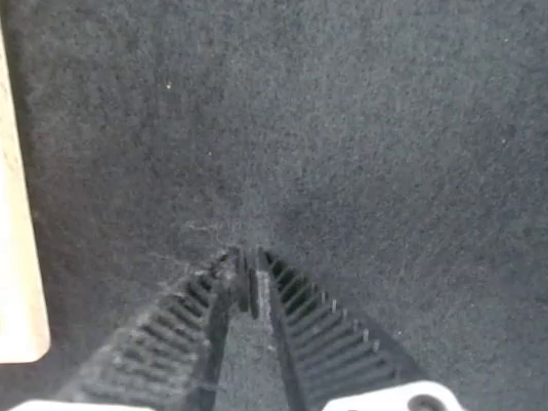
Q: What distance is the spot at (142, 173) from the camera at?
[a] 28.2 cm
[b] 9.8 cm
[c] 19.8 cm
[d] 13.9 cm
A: d
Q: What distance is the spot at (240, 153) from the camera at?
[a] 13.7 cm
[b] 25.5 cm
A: a
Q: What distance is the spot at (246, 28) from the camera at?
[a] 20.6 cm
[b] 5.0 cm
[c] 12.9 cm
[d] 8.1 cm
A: c
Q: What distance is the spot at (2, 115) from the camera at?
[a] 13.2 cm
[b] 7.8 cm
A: a
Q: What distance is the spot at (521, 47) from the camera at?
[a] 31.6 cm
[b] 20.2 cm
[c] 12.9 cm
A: c
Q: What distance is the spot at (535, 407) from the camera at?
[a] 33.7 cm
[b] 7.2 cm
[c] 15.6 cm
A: c
